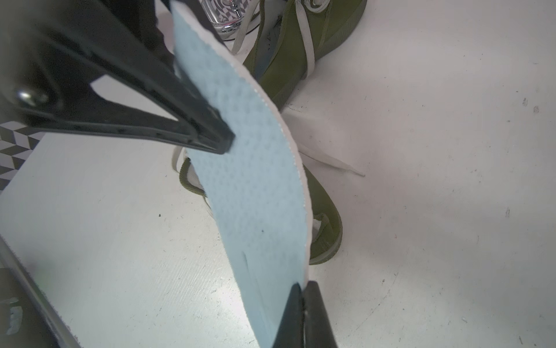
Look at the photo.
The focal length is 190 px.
sensor-to-point x=222, y=335 distance ... 22.4cm
depth at point x=514, y=217 ... 19.3cm
viewer distance to point x=134, y=193 ... 31.3cm
point x=352, y=102 depth from viewpoint ... 27.0cm
straight-line distance point x=134, y=193 to point x=514, y=217 ... 48.7cm
proximity winner point x=495, y=125 vs point x=230, y=97 ... point x=230, y=97
estimated depth of point x=354, y=327 ... 19.6cm
